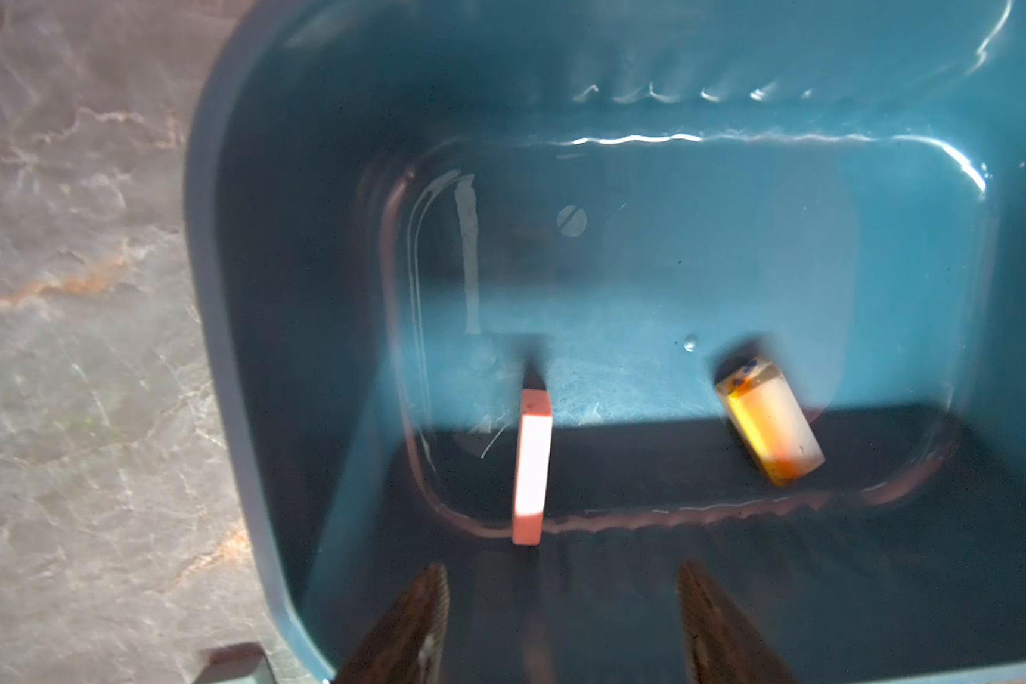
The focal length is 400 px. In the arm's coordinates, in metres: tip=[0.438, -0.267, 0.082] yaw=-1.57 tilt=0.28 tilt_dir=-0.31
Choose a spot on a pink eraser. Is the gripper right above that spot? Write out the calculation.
Pink eraser: pixel (536, 426)
Going straight down, the gripper lands at: (551, 490)
Gap right in the image: about -0.004 m
Gap up in the image: about 0.022 m
Image right, in the arm's axes = (cos(yaw), sin(yaw)) = (cos(-1.57), sin(-1.57)) = (0.001, -1.000)
Image up, in the arm's axes = (-sin(yaw), cos(yaw)) = (1.000, 0.001)
Move = gap right * image right + gap up * image up = -0.004 * (0.001, -1.000) + 0.022 * (1.000, 0.001) = (0.022, 0.004) m
New position = tip + move = (0.438, -0.267) + (0.022, 0.004) = (0.460, -0.263) m
Length of the move = sqrt(0.022^2 + 0.004^2) = 0.022 m
Lined up (within 0.02 m)? 0.022 >= 0.02, so no
